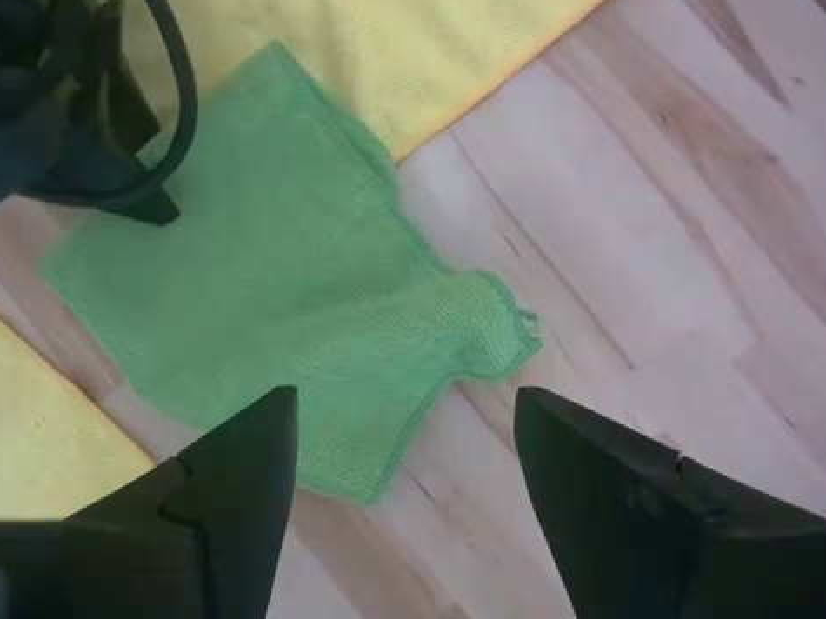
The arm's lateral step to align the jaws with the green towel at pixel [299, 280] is 3.6 cm left.
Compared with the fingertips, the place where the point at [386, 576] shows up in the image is lower.
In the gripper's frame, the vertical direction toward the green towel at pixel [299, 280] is down.
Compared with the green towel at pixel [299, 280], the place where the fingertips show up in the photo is lower.
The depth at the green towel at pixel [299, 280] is 27.3 cm.
